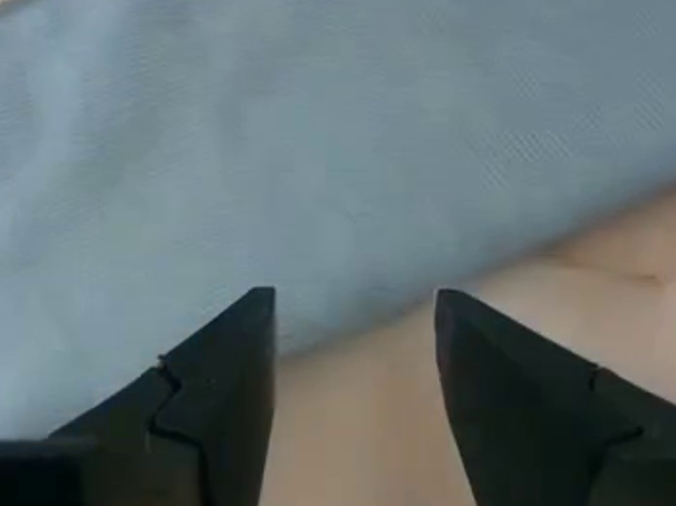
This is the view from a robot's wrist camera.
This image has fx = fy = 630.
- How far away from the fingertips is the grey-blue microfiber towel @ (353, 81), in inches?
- That's about 3.8 in.
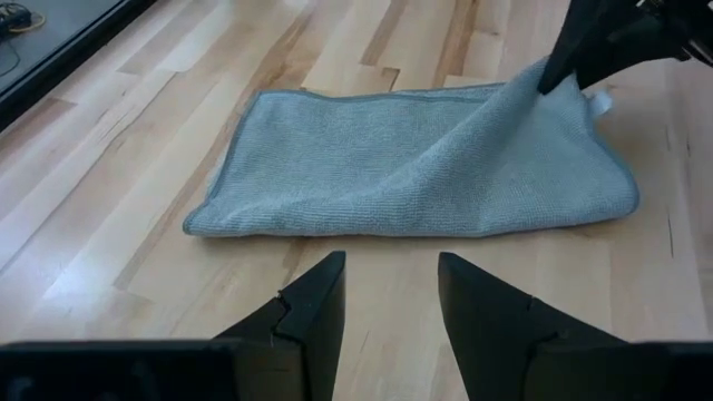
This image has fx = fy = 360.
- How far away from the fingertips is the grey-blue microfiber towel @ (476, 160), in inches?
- That's about 7.2 in.
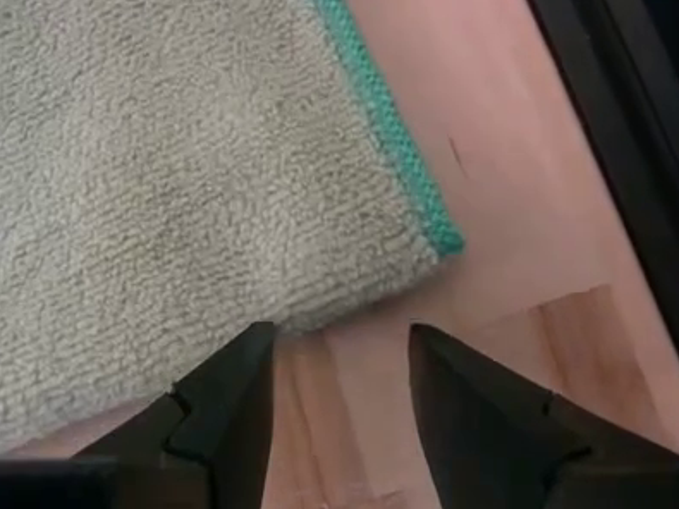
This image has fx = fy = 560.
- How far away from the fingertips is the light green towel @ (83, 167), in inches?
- That's about 3.1 in.
